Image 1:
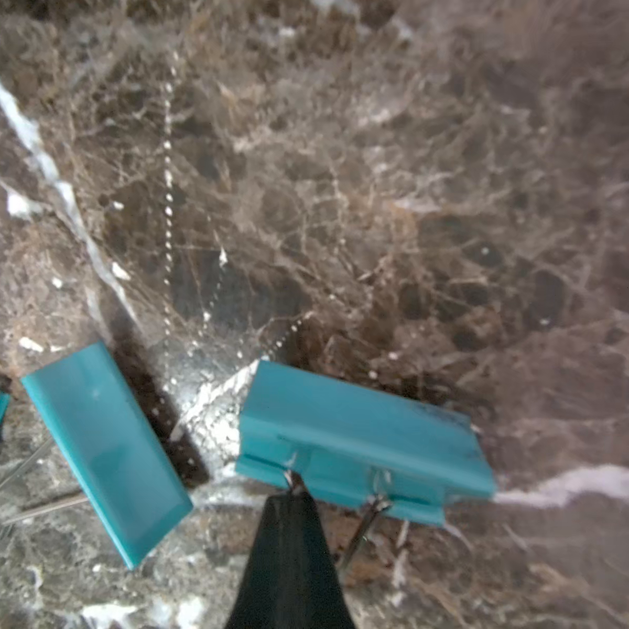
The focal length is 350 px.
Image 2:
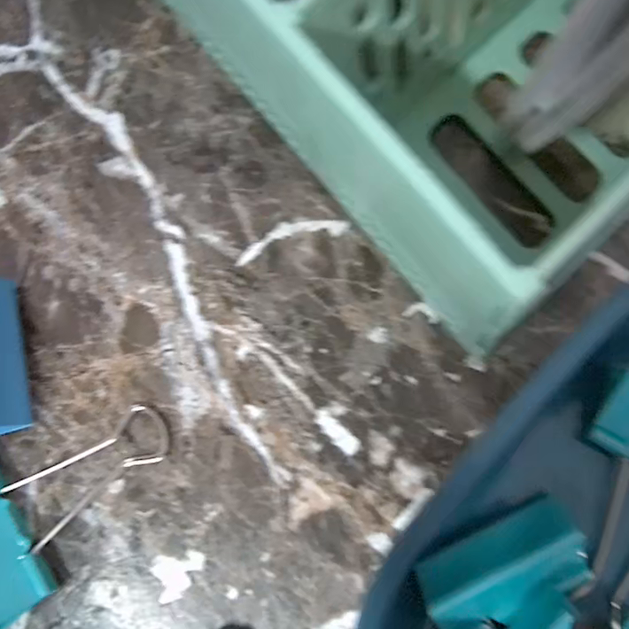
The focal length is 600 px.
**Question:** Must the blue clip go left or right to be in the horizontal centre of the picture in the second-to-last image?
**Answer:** right

